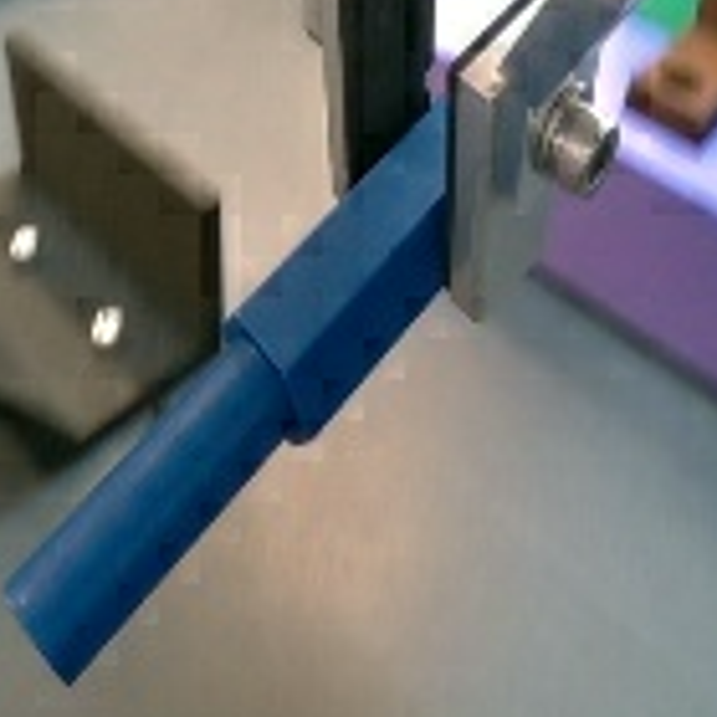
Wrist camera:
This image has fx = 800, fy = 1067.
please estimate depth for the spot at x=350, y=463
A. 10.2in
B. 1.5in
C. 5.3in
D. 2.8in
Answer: A
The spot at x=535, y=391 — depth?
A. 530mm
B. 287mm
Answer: B
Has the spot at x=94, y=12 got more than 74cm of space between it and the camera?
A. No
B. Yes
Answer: A
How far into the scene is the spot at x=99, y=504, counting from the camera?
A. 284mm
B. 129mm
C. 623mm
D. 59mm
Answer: B
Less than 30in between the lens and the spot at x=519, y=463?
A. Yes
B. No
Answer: A
